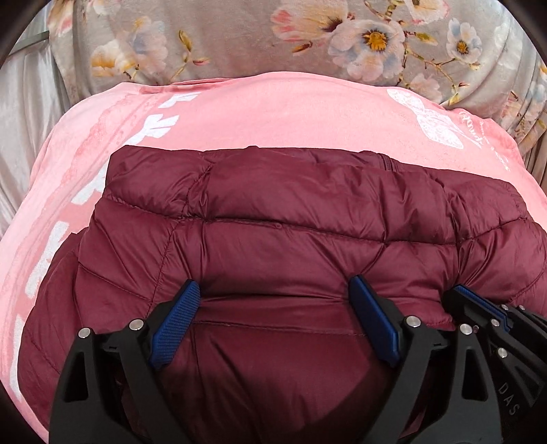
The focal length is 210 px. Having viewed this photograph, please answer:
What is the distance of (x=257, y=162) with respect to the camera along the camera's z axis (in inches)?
5.41

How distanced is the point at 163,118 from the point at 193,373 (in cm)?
43.2

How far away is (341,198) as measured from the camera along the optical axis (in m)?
0.121

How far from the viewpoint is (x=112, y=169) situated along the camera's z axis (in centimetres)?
13.8

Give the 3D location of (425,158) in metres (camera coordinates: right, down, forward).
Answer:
(0.220, -0.091, 0.236)

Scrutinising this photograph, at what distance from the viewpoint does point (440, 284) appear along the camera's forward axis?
0.094 meters

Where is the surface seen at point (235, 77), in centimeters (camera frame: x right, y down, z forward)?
(-10.1, -38.2, 45.3)

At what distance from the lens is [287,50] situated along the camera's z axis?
379 mm

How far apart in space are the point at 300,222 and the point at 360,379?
0.086m

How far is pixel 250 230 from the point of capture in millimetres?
117

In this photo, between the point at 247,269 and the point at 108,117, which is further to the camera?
the point at 108,117

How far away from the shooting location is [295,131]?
280 mm

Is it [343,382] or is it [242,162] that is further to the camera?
[242,162]

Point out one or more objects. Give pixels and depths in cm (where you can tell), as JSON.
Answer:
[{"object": "pink printed sheet", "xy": [273, 113], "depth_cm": 32.1}, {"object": "grey floral blanket", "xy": [239, 37]}]

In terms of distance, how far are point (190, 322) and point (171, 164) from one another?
115 mm

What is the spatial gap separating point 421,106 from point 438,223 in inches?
19.84

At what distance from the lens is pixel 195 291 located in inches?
3.99

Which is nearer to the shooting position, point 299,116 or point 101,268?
point 101,268
